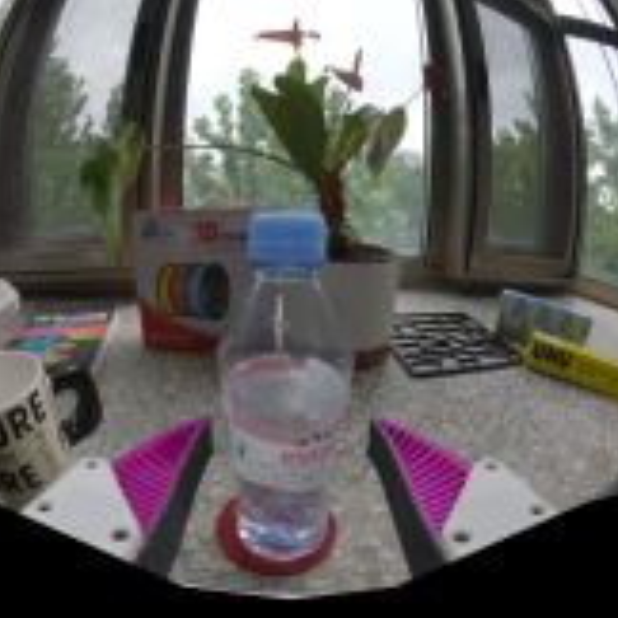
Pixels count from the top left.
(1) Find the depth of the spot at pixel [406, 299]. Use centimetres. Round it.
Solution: about 77 centimetres
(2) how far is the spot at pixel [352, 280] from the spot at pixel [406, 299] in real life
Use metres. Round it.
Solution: about 0.41 metres
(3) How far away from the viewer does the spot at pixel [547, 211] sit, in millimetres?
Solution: about 861 millimetres
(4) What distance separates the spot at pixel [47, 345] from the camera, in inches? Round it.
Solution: about 15 inches
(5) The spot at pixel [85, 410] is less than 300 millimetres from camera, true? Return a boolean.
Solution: true
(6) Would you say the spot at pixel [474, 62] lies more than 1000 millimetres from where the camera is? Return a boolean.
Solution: false
